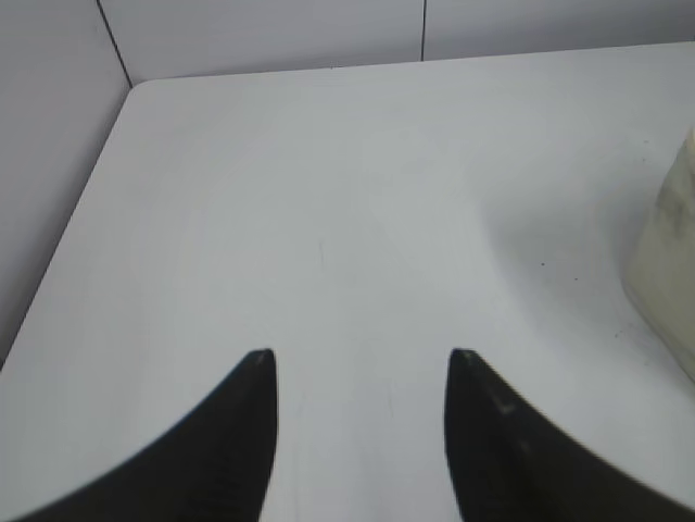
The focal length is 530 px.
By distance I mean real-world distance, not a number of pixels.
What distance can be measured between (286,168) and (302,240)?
11.0 centimetres

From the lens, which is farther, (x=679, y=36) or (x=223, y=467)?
(x=679, y=36)

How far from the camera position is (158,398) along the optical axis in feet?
1.305

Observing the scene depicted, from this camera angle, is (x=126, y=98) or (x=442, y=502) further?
(x=126, y=98)

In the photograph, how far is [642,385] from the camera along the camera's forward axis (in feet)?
1.244

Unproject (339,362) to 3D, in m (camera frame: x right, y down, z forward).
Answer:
(-0.006, 0.091, 0.407)

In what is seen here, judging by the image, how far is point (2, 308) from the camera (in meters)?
0.475

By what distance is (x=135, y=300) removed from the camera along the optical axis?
462 millimetres

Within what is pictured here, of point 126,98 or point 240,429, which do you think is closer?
point 240,429

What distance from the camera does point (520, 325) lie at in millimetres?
418

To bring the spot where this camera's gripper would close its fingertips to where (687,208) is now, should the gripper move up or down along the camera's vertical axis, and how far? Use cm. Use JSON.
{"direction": "up", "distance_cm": 5.4}

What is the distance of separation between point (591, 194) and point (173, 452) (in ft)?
1.663

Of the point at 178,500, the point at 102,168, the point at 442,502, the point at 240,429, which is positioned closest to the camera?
the point at 178,500

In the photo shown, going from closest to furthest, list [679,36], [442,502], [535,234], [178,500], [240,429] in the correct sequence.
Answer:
[178,500] → [240,429] → [442,502] → [535,234] → [679,36]

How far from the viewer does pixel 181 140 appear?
0.615 meters

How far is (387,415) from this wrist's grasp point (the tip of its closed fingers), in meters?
0.272

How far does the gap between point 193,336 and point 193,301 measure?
0.035 metres

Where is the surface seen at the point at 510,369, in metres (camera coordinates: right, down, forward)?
(0.120, 0.092, 0.394)

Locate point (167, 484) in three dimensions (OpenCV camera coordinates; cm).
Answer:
(-2.3, 3.1, 6.9)

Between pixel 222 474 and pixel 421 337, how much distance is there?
13.76 inches

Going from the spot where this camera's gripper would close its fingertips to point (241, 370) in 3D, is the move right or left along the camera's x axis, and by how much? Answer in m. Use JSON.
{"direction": "left", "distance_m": 0.023}

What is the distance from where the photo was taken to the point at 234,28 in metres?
0.703

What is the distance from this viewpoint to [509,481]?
7.6 centimetres

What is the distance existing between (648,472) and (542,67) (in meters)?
0.485

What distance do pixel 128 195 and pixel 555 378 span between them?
17.26 inches

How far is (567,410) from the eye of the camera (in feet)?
1.215

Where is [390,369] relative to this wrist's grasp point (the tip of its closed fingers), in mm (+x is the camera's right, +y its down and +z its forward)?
(30, 63, 280)
